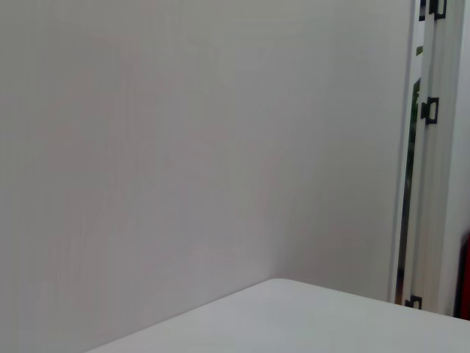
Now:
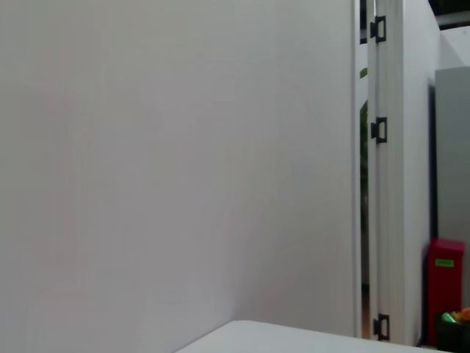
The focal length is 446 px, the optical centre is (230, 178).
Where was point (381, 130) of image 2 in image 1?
[432, 111]
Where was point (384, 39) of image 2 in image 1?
[443, 16]
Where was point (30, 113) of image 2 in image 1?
[110, 61]
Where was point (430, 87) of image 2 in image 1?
out of view
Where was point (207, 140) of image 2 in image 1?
[262, 103]
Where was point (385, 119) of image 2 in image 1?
[437, 100]
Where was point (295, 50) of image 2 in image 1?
[353, 20]
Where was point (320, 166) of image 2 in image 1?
[368, 140]
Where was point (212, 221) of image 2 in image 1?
[261, 182]
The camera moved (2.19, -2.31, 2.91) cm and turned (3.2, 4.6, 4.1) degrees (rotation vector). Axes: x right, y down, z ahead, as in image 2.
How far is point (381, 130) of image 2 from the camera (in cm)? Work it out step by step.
In image 1: (432, 111)
Lens distortion: small
With the camera's turn undone = (432, 111) rotated by (-3.2, -4.6, -4.1) degrees = (385, 126)
Parallax in x = 385 − 381 = 4 px, too small to triangulate
Depth ≈ 217.2 cm
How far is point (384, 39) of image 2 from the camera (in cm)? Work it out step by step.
In image 1: (443, 16)
Lens distortion: small
With the camera's turn undone = (443, 16) rotated by (-3.2, -4.6, -4.1) degrees = (387, 36)
Parallax in x = 387 − 384 = 3 px, too small to triangulate
Depth ≈ 219.2 cm
